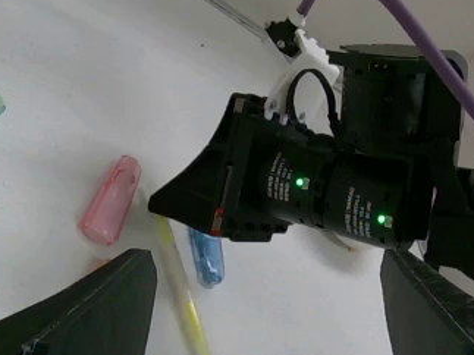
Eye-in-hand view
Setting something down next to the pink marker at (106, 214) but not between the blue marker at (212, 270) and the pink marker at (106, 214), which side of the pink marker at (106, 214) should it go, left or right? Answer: left
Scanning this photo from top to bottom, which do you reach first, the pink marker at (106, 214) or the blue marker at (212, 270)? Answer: the pink marker
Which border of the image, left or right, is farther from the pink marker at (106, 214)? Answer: right
